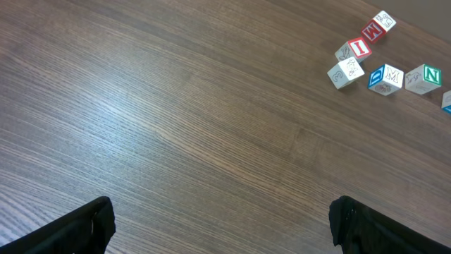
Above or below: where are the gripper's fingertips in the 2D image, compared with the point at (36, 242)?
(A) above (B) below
(A) above
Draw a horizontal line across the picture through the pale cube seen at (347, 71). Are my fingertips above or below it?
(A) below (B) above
(A) below
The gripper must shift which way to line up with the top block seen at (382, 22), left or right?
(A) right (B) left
(A) right
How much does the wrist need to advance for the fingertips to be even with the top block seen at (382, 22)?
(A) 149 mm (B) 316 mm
(B) 316 mm
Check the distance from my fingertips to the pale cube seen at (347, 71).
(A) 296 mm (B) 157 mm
(A) 296 mm
